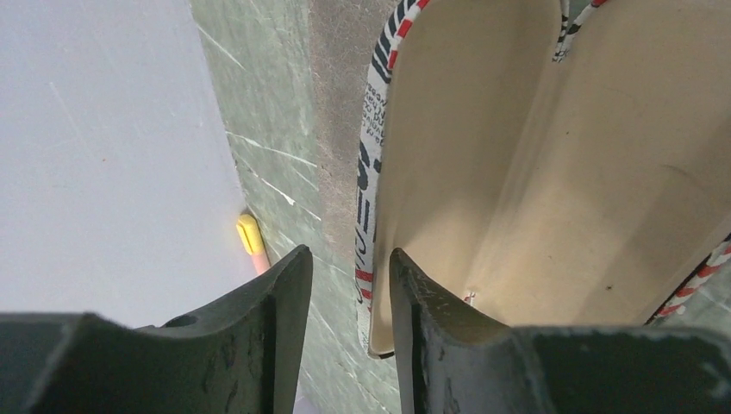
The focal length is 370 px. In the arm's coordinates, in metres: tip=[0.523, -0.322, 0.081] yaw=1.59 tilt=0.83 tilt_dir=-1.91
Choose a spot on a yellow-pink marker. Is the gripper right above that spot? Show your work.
Yellow-pink marker: pixel (247, 226)
Going straight down, the gripper lands at: (439, 196)
Offset right in the picture ≈ -0.228 m
Offset up in the picture ≈ -0.147 m
Picture right, in the arm's axes = (cos(yaw), sin(yaw)) = (cos(1.59), sin(1.59)) = (-0.019, 1.000)
Picture up, in the arm's axes = (-sin(yaw), cos(yaw)) = (-1.000, -0.019)
Move = offset right * picture right + offset up * picture up = -0.228 * (-0.019, 1.000) + (-0.147) * (-1.000, -0.019) = (0.151, -0.225) m
New position = tip + move = (0.523, -0.322) + (0.151, -0.225) = (0.674, -0.547) m
Length of the move = sqrt(0.151^2 + (-0.225)^2) = 0.271 m
Lined up (within 0.02 m)? 0.271 >= 0.02, so no
